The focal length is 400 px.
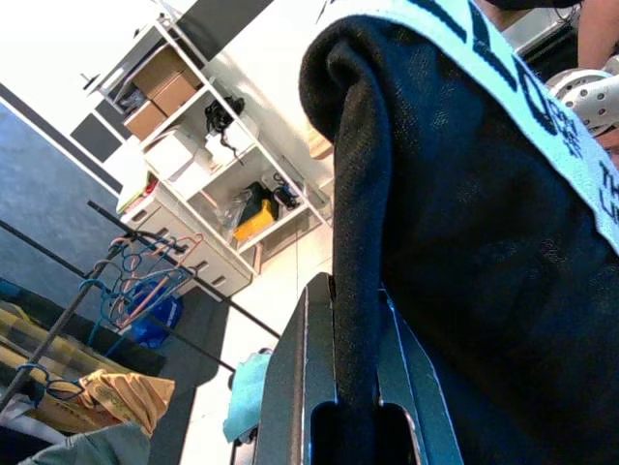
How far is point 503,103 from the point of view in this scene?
0.098 meters

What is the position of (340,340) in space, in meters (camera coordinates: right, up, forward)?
(0.005, -0.019, 0.068)

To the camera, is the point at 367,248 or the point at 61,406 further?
the point at 61,406

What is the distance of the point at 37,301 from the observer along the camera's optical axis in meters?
0.908

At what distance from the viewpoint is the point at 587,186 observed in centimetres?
11.5

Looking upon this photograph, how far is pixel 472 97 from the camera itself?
9.2cm

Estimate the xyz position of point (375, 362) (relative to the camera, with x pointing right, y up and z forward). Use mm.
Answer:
(11, -22, 66)

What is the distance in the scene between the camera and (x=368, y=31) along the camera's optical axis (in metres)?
0.071

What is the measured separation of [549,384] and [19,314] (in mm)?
1048

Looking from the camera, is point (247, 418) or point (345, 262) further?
point (247, 418)

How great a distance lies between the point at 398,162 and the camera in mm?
78

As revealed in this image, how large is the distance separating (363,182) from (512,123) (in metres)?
0.054

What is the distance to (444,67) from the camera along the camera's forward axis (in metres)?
0.084

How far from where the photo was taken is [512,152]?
96 mm

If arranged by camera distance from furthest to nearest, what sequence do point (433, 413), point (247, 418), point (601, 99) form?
point (247, 418), point (601, 99), point (433, 413)

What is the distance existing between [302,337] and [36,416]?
1.004 meters

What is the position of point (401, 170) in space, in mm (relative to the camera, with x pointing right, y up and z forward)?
(18, 12, 80)

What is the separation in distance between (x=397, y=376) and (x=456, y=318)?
1.74 inches

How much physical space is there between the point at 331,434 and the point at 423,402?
0.016 metres

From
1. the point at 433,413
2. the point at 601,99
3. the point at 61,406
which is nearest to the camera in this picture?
the point at 433,413

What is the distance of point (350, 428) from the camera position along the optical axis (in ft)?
0.205
